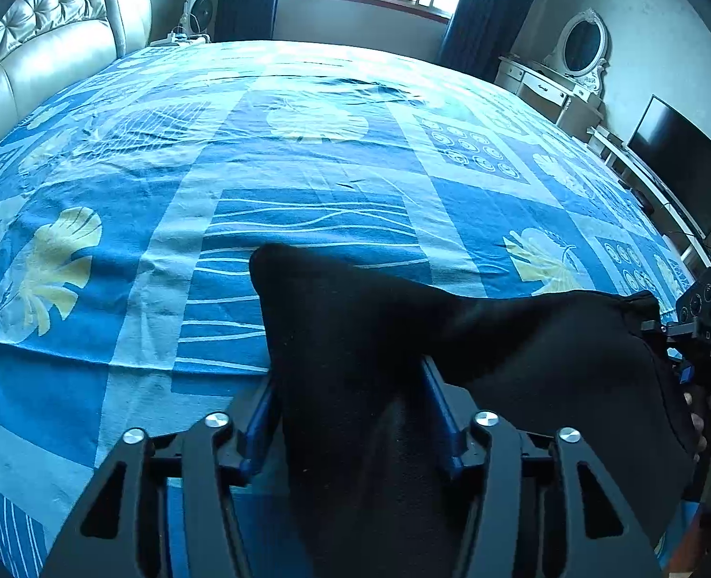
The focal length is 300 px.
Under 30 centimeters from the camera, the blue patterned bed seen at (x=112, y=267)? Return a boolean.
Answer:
true
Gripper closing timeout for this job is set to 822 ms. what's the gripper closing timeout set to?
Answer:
It's set to 822 ms.
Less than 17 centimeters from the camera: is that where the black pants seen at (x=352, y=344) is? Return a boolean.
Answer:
true
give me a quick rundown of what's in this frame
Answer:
Gripper jaws at a piece of black fabric over a bed with a blue patterned cover, with a window, curtains, a white dresser with a mirror and a TV in the background.
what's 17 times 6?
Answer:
17 times 6 is 102.
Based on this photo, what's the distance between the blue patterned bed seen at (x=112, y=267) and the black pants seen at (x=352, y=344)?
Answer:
16.4 centimeters
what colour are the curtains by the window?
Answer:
They're dark blue.
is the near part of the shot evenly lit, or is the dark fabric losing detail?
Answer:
The dark fabric is losing detail, with much of it close to solid black.
